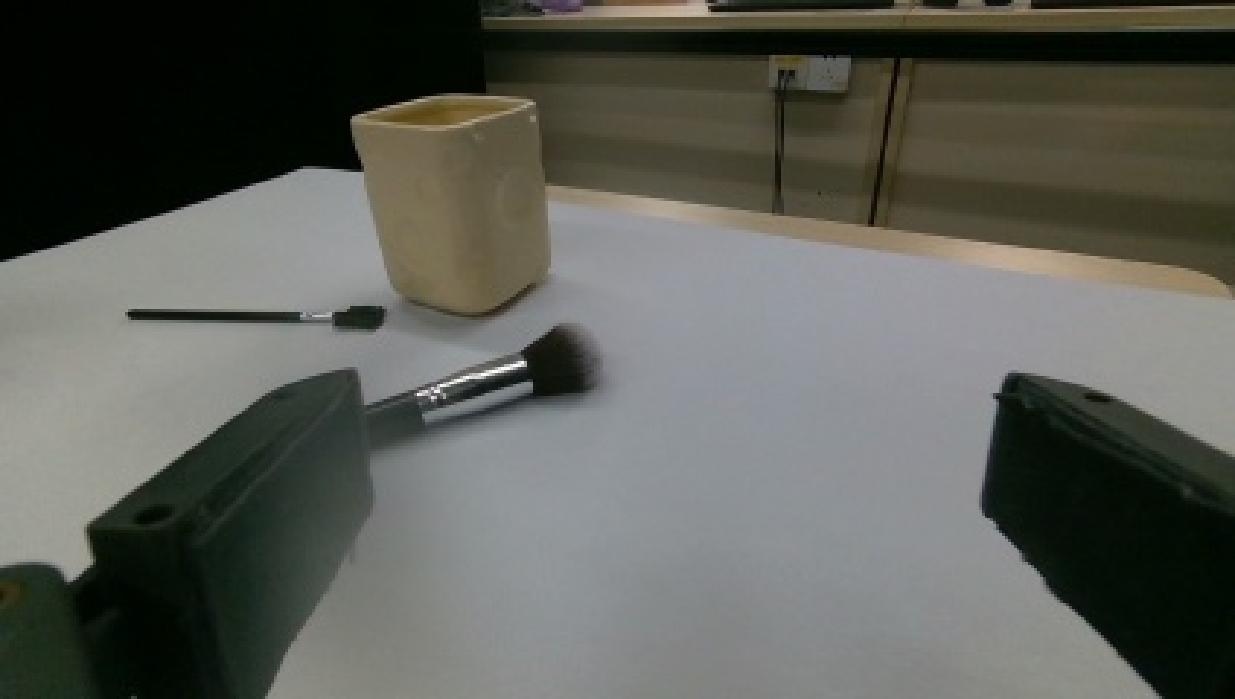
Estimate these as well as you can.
Not the length, the width: how wide is the cup seen at (447, 147)? Reply in plain English. Maybe 10 cm.
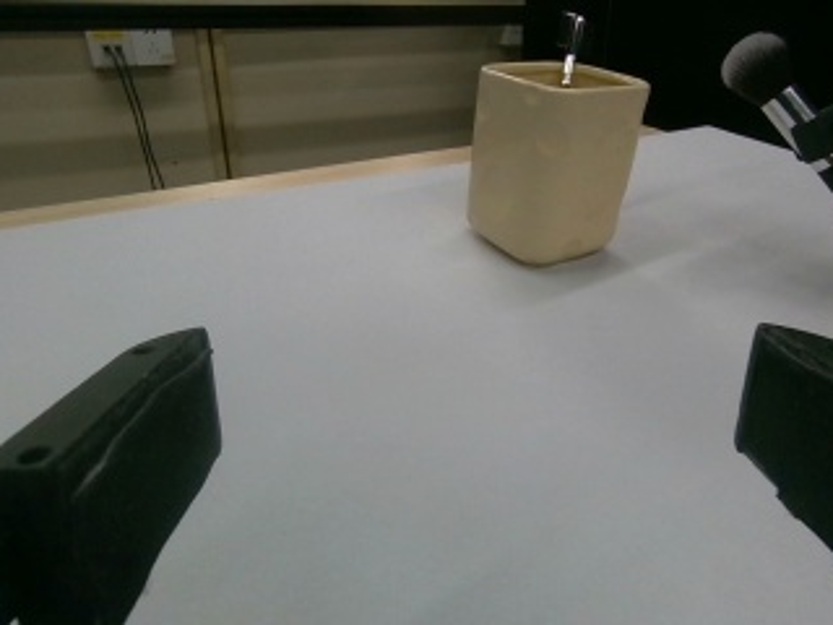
Not the length, the width: how wide is the cream square cup? Reply in plain English. Maybe 9 cm.
